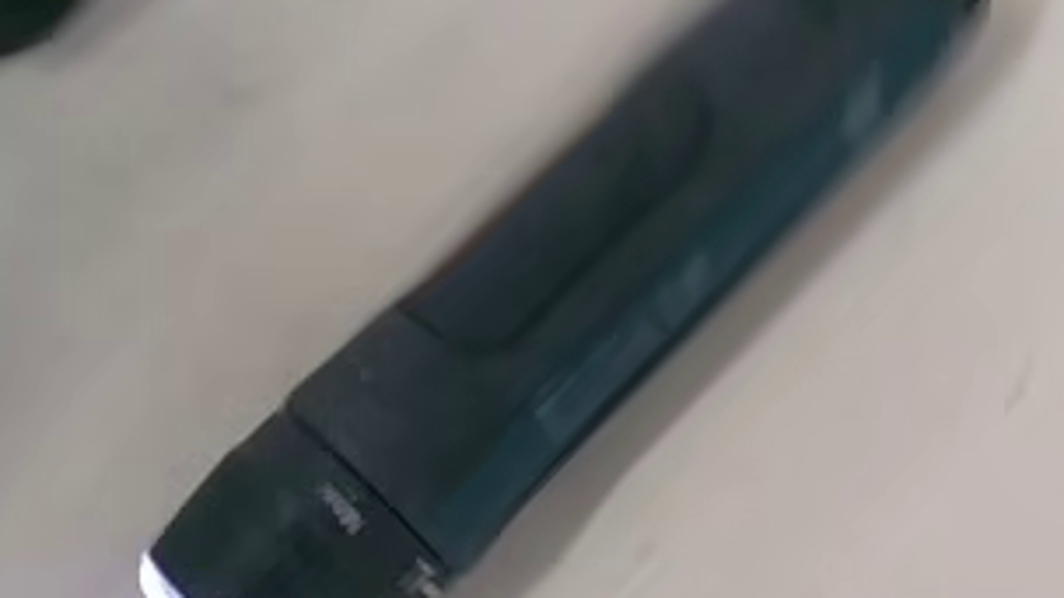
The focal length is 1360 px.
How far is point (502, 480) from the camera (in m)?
0.20
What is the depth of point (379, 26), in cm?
25.7
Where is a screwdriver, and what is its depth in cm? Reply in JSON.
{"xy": [575, 299], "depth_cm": 20.4}
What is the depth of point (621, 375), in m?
0.21
